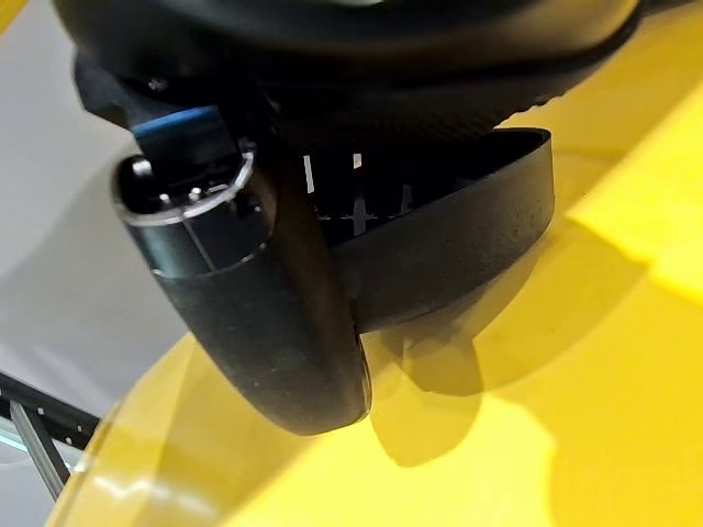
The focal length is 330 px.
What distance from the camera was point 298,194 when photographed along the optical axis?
0.064m

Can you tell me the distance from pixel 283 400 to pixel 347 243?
0.129 ft

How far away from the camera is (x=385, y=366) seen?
155 millimetres

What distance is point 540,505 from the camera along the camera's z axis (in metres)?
0.096

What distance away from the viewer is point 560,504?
0.093 m

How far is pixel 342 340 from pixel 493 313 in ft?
0.281

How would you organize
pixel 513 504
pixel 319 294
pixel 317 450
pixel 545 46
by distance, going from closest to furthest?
pixel 545 46, pixel 319 294, pixel 513 504, pixel 317 450

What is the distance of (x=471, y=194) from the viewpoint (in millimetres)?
76

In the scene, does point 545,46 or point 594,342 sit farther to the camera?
point 594,342

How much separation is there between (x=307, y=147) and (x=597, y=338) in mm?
117

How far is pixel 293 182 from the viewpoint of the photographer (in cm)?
6.3

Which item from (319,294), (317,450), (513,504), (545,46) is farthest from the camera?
(317,450)

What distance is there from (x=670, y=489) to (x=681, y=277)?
69 millimetres

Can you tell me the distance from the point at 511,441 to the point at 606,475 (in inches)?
1.03

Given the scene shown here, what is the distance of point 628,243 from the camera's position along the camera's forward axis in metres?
0.129

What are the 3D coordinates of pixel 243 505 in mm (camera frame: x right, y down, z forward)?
(-54, 118, 167)

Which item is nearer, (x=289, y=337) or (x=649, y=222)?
(x=289, y=337)

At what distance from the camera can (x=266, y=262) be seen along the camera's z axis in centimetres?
5.8

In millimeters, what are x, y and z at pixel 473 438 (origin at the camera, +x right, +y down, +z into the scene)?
(43, 58, 115)

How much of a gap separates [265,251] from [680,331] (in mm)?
128

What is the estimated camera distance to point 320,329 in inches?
2.77

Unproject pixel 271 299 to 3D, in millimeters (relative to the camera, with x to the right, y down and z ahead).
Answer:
(-15, 5, 62)

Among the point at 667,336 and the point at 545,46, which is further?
the point at 667,336
